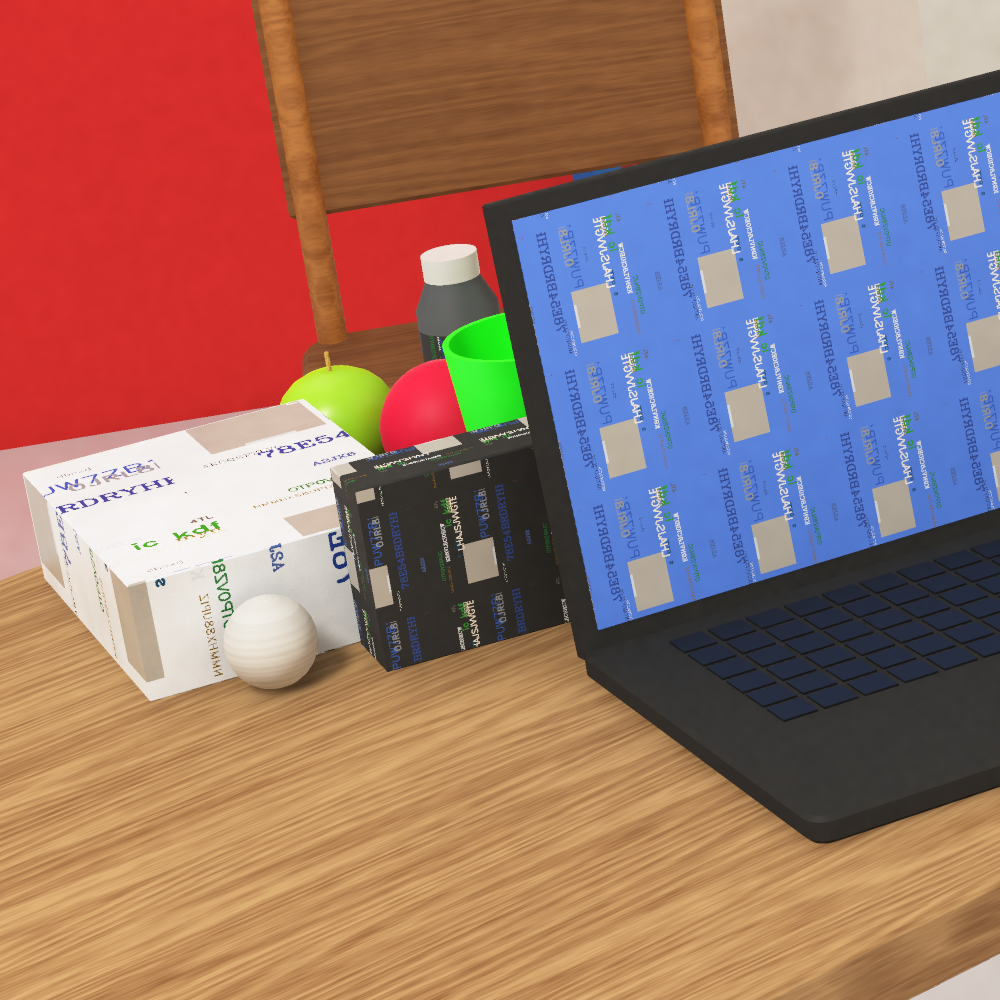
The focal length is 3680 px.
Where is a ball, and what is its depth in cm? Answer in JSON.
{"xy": [270, 641], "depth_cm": 164.1}
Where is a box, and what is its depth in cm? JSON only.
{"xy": [198, 539], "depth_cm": 169.6}
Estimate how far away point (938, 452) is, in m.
1.668
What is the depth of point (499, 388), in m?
1.725
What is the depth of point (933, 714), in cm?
150.1
